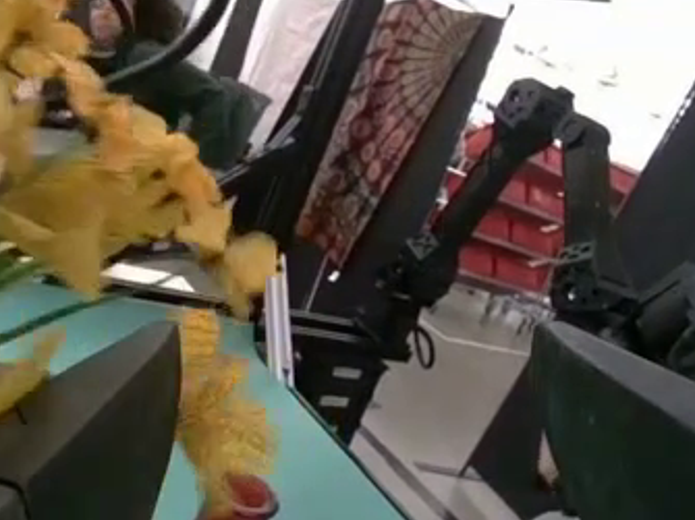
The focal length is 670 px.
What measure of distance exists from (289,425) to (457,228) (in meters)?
0.419

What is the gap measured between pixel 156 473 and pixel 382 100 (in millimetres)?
3102

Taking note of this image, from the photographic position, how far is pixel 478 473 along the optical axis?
9.247 ft

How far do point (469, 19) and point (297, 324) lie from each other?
2323 mm

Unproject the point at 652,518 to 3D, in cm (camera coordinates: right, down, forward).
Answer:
(3.5, 3.0, 8.0)

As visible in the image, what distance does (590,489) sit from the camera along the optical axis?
0.304ft

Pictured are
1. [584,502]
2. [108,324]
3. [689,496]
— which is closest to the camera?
[689,496]

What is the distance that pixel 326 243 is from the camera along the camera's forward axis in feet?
10.317

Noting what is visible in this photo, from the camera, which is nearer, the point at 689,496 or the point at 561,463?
the point at 689,496

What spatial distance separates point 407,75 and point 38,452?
308.8cm

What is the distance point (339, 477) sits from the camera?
22.57 inches

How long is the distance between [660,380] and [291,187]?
0.693 meters

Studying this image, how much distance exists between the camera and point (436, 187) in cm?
298.7

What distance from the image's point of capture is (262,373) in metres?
0.719

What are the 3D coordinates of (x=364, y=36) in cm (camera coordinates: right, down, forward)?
(1.7, -24.9, 74.1)

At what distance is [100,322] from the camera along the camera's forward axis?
2.141 ft

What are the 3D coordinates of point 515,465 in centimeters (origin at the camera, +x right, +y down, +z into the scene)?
(64.3, 79.1, 266.1)

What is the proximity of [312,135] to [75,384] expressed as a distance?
69.4cm

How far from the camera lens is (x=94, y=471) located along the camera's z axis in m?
0.070

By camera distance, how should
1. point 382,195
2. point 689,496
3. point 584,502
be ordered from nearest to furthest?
point 689,496
point 584,502
point 382,195

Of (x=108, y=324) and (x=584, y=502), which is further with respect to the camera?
(x=108, y=324)

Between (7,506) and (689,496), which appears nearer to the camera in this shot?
(7,506)

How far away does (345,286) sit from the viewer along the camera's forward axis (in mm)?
3011
